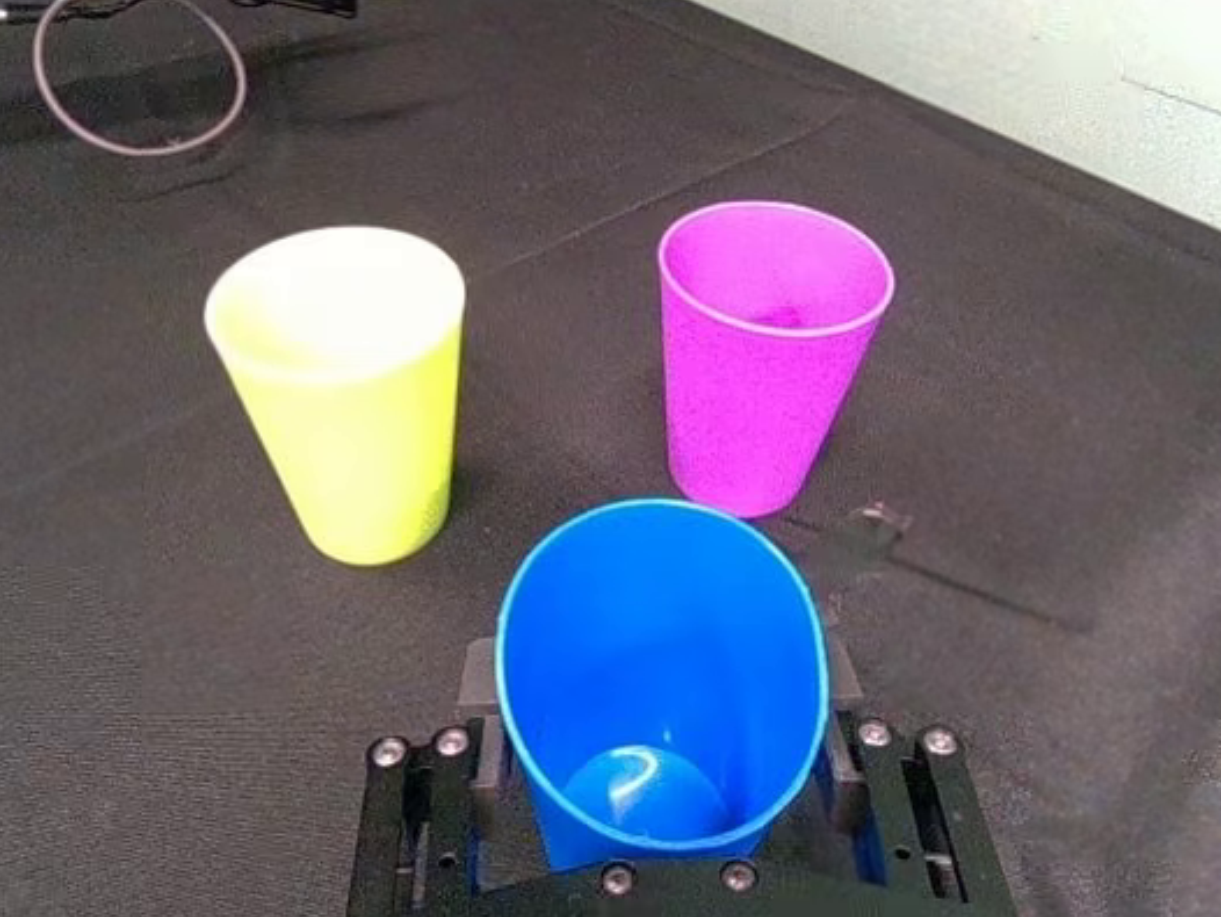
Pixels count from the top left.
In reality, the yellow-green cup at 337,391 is 2 inches wide.
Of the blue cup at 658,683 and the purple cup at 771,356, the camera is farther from the purple cup.
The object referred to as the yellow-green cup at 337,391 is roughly 4 inches long.
